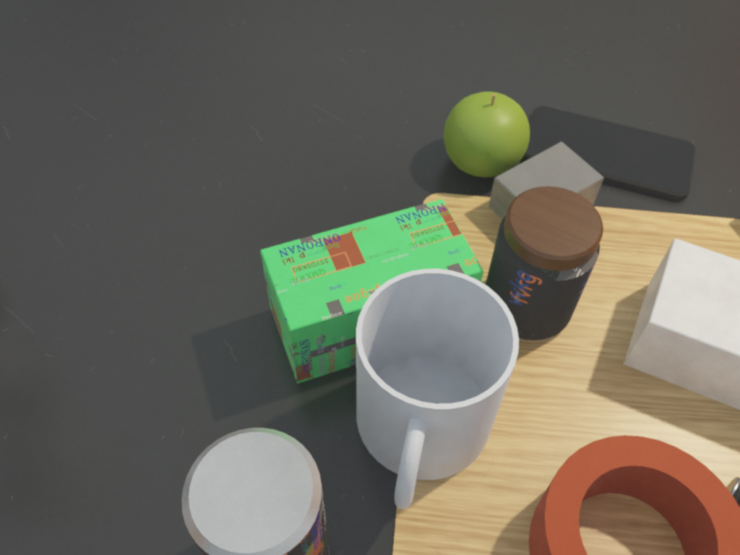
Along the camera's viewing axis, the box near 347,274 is 18.8 inches out.
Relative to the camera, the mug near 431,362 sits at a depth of 20.4 inches.
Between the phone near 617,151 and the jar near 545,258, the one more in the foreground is the jar.
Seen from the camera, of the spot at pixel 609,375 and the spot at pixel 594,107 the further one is the spot at pixel 594,107.
